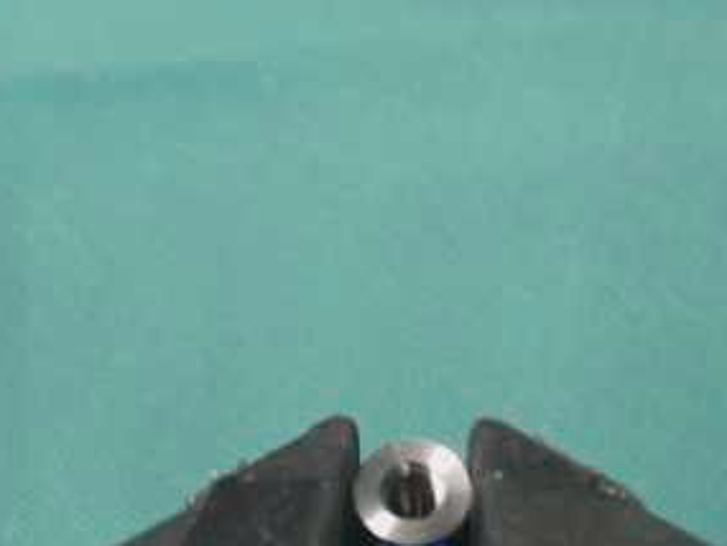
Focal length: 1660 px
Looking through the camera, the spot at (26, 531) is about 28.2 cm away.
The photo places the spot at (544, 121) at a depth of 33.2 cm.
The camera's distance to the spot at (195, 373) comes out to 30.0 cm.
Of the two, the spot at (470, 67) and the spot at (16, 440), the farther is the spot at (470, 67).
